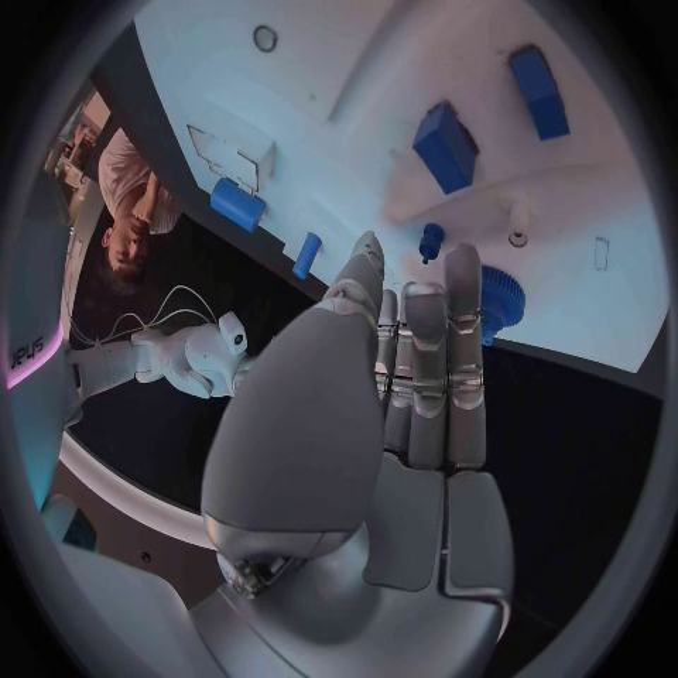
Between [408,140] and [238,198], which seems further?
[238,198]

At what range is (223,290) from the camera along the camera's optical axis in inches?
25.66

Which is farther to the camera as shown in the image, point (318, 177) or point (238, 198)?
point (238, 198)

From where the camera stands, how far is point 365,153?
79 mm

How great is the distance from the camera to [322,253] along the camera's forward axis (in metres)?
0.214

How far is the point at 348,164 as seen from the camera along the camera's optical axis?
0.308ft

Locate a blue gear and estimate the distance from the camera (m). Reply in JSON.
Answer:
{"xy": [497, 300], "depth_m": 0.108}

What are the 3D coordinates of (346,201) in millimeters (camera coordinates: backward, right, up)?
(-130, 4, 82)

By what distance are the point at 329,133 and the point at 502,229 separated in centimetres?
10.2

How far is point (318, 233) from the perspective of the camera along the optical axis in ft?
0.577

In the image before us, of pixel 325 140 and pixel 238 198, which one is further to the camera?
pixel 238 198

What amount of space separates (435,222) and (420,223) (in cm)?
1.1

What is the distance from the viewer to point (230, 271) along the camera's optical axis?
0.646m

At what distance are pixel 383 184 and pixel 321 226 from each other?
8.5 centimetres

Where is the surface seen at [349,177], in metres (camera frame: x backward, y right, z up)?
(-0.107, 0.005, 0.083)

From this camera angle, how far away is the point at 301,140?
0.094 meters

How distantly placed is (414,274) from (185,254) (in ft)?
2.929

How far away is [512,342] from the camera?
0.549 feet
